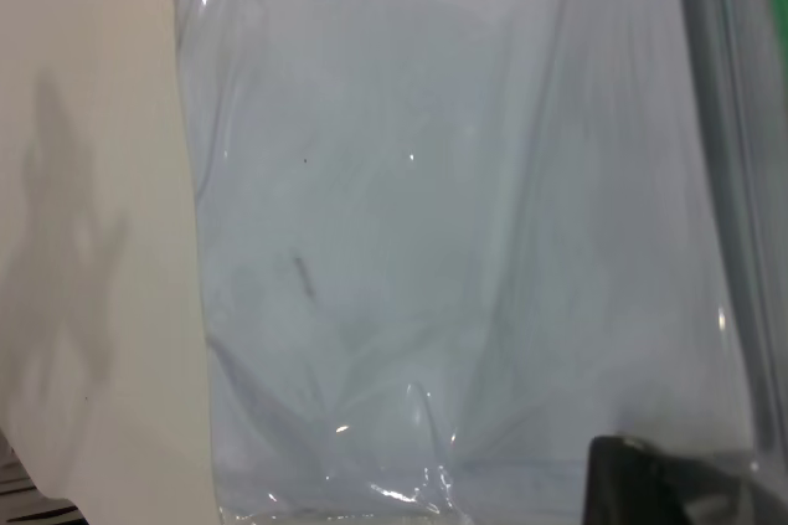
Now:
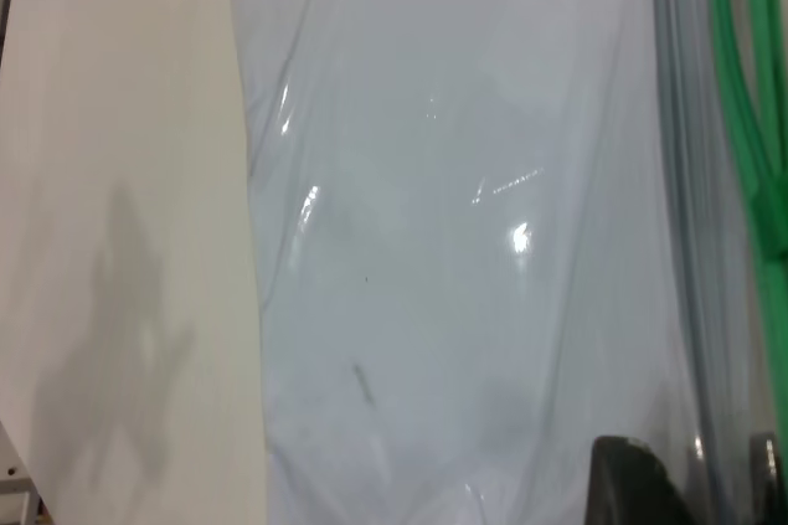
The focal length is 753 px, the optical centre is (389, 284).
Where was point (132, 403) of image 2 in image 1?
[72, 306]
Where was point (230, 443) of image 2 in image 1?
[171, 344]
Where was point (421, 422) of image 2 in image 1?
[364, 313]
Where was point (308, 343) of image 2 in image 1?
[245, 232]
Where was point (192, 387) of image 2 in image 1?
[131, 286]
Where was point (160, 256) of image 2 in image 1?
[91, 144]
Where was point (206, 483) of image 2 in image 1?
[149, 386]
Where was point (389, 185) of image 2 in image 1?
[326, 45]
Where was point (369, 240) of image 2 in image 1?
[306, 111]
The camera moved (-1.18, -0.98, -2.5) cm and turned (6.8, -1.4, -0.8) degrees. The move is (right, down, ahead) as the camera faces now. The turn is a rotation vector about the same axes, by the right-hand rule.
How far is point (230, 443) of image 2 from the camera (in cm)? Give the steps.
Match in image 1: (171, 344)
Lens distortion: small
Without the rotation = (171, 344) rotated by (-6.8, 1.4, 0.8) degrees = (186, 432)
Parallax in x = 186 - 230 = -44 px
Pixels from centre = 186 - 389 = -203 px
Depth = (focal length * move right - pixels from centre * move ahead) / parallax = (753 * (-1.18) - (-203) * (-2.5)) / (-44) = (-888.54 - 507.5) / (-44) = -1396.04 / (-44) = 31.7 cm
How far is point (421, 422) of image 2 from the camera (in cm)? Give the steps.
Match in image 1: (364, 313)
Lens distortion: small
Without the rotation = (364, 313) rotated by (-6.8, 1.4, 0.8) degrees = (381, 403)
Parallax in x = 381 - 421 = -40 px
Pixels from centre = 381 - 389 = -8 px
Depth = (focal length * move right - pixels from centre * move ahead) / parallax = (753 * (-1.18) - (-8) * (-2.5)) / (-40) = (-888.54 - 20) / (-40) = -908.54 / (-40) = 22.7 cm
